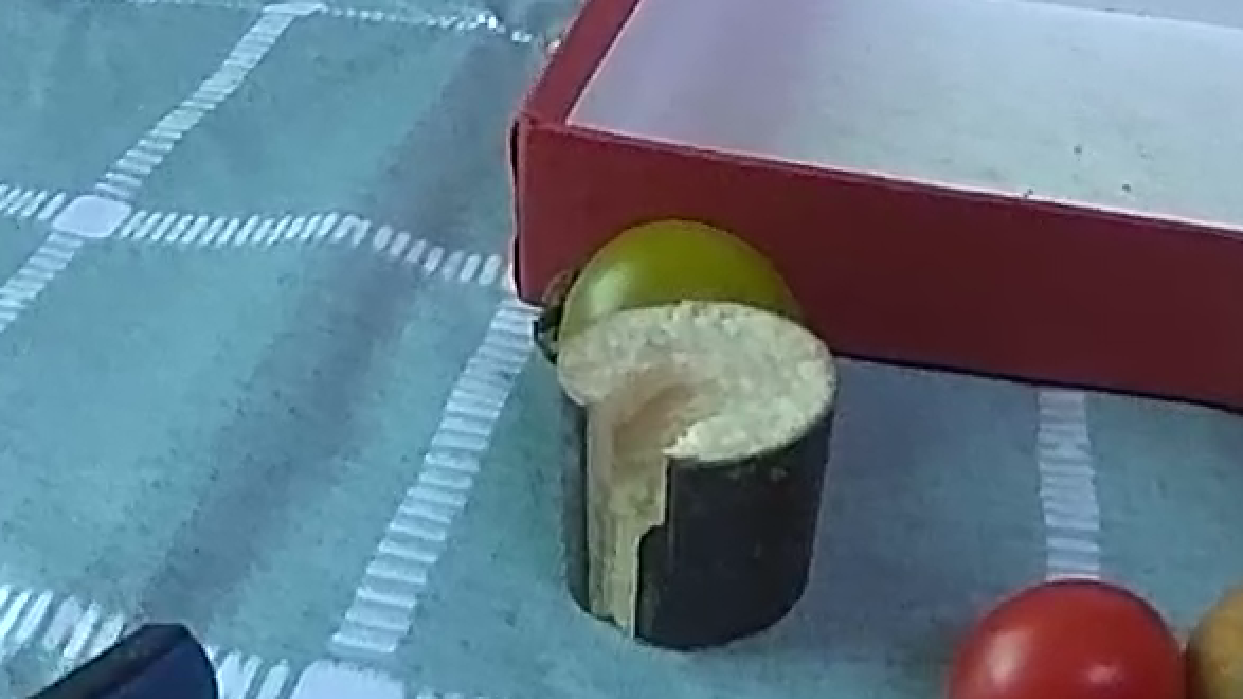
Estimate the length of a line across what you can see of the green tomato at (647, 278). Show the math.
Actual size ≈ 3.0 cm
Edges: (567, 287), (771, 266)
Apparent size = sqrt((771 - 567)^2 + (287 - 266)^2) = 205 px
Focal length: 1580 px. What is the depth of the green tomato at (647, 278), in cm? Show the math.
Depth = focal length * actual size / apparent size = 1580 * 3.0 / 205 = 23.1 cm
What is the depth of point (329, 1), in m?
0.38
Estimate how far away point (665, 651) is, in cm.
19.7
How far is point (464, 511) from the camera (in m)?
0.22
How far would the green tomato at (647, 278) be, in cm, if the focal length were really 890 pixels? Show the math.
Depth = focal length * actual size / apparent size = 890 * 3.0 / 205 = 13.0 cm
